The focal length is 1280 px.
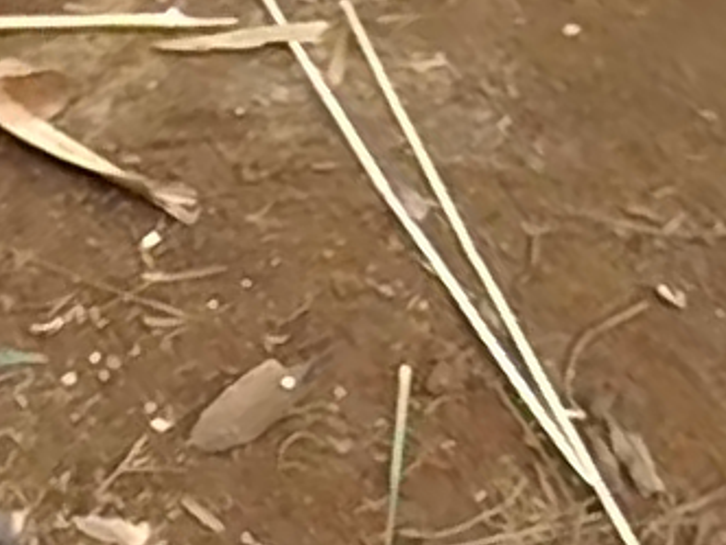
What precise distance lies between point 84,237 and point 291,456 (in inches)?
12.73

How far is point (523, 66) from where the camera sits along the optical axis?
56.91 inches

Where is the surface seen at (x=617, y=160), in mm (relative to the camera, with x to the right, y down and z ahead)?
(266, -117, 1370)

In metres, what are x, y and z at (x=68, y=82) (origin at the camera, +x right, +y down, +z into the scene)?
(-0.309, -0.201, 1.321)

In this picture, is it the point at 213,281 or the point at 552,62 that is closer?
the point at 213,281

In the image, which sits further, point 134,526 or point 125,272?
point 125,272

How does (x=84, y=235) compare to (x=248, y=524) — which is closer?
(x=248, y=524)

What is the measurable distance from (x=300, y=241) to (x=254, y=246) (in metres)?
0.045

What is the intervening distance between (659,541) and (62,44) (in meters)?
0.797

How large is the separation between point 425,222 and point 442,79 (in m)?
0.221

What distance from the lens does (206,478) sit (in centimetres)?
106.0

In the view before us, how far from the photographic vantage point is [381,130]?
136.3 centimetres

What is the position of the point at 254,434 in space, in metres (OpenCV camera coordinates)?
(-0.092, 0.138, 1.086)

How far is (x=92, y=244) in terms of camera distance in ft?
4.026

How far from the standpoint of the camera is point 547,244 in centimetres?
128.0

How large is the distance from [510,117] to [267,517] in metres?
0.564

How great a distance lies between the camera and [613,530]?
1052 mm

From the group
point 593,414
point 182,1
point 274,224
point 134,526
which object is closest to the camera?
point 134,526

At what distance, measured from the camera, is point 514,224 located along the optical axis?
50.76 inches

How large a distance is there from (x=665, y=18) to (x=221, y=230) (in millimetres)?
638

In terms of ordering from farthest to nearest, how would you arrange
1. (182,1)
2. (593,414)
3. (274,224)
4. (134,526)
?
(182,1) → (274,224) → (593,414) → (134,526)

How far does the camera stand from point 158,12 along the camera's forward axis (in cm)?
142.5

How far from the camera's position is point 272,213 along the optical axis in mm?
1272
